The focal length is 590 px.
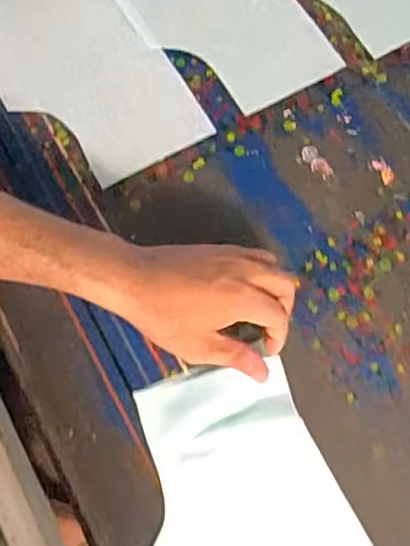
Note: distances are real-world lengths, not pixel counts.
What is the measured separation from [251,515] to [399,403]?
0.500 ft

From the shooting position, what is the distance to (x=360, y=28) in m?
0.617

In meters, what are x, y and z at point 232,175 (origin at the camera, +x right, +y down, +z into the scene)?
(0.026, -0.093, 0.556)

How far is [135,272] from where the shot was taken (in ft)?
1.421

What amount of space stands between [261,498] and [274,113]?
345 mm

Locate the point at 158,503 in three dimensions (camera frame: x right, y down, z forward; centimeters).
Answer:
(-3.8, 18.2, 48.9)

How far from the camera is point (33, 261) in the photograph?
40.9 centimetres

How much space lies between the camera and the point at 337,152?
57.3 centimetres

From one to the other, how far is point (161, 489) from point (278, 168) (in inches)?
11.81

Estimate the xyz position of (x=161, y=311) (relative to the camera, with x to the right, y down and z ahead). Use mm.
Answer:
(-32, 27, 430)

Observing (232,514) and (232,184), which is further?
(232,184)

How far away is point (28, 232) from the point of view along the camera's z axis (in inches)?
16.12

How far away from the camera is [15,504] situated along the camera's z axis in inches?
19.10

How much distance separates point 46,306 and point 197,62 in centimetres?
28.5

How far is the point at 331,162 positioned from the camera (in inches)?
22.41

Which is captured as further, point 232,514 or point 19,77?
point 19,77

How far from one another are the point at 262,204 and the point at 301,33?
0.653 feet

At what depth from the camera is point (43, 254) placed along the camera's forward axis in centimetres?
40.9

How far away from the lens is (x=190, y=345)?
1.443 ft

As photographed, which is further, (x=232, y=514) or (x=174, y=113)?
(x=174, y=113)

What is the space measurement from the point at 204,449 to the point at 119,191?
235 mm
